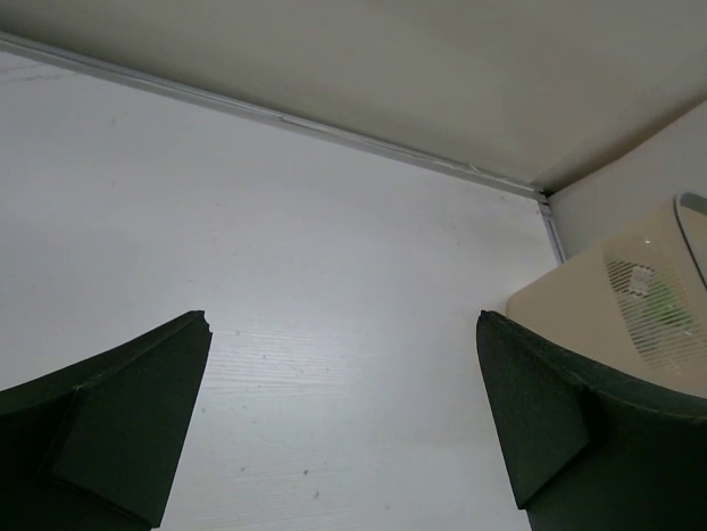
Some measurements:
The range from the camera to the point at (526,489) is 11 cm.
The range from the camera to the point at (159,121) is 59 cm.
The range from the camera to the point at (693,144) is 80 cm.
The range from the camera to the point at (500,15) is 61 cm.
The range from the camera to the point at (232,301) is 53 cm.
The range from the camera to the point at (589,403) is 8 cm.
